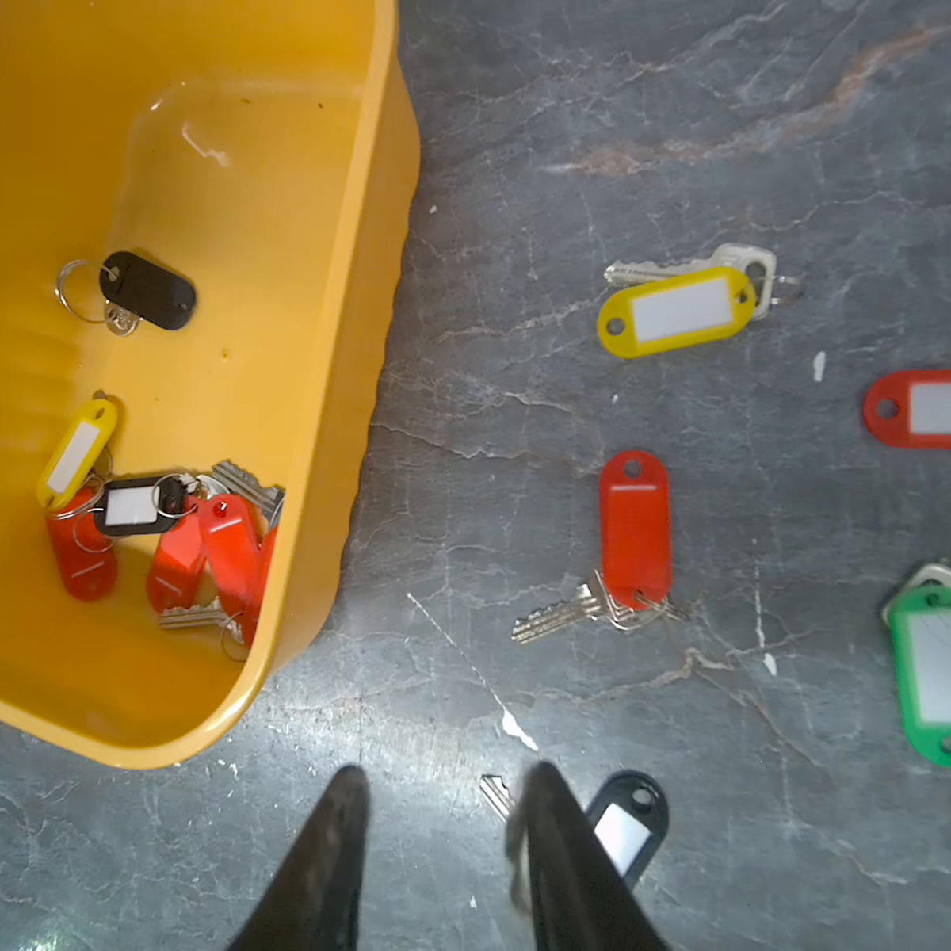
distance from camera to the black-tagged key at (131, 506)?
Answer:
22.3 cm.
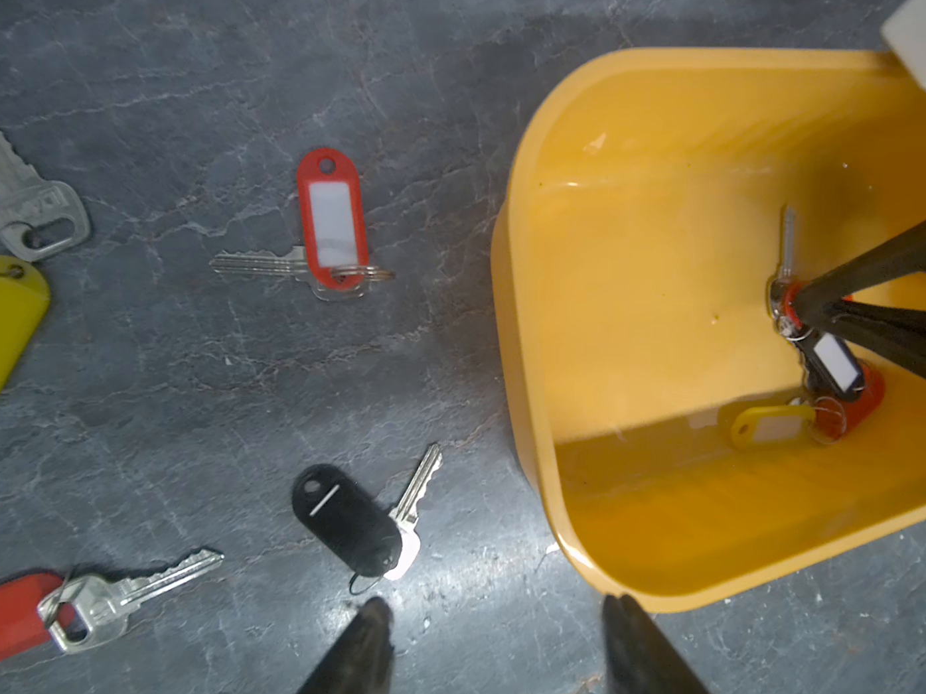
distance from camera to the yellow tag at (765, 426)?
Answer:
22.4 cm.
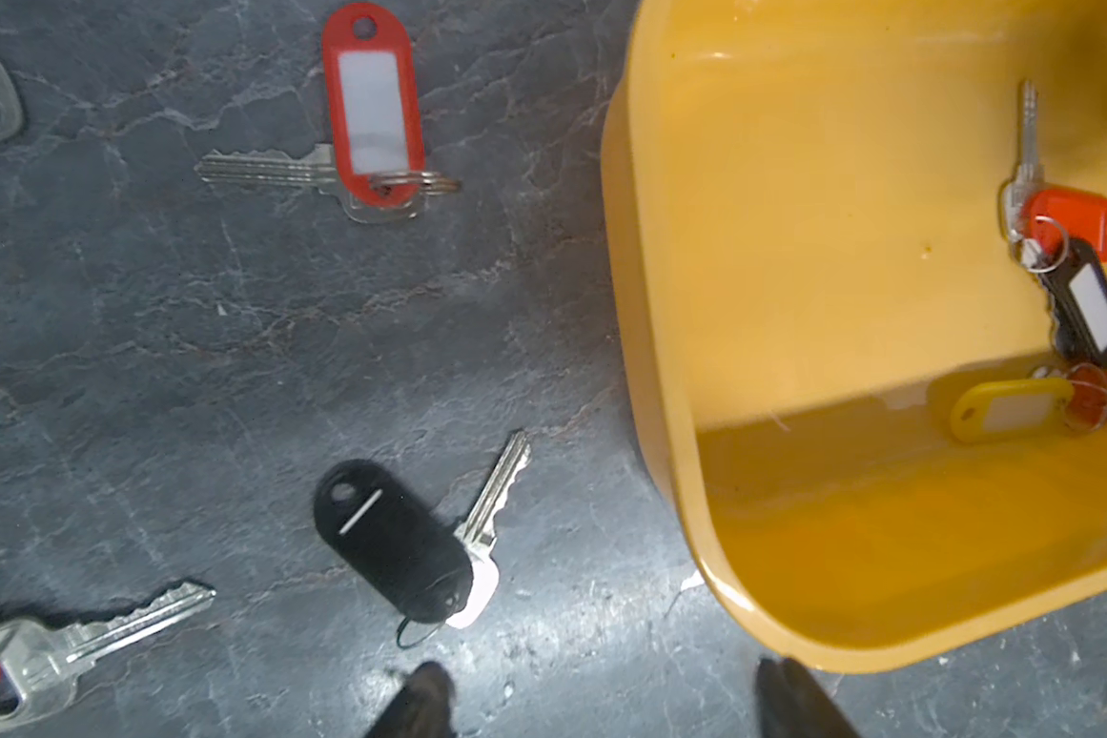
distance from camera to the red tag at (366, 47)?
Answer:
16.6 cm.
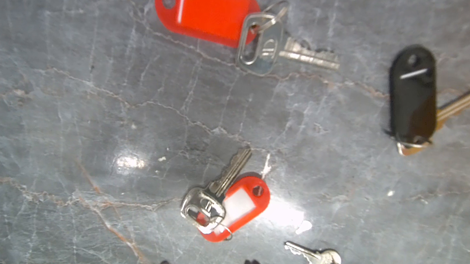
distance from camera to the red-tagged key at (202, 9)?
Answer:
9.8 cm.
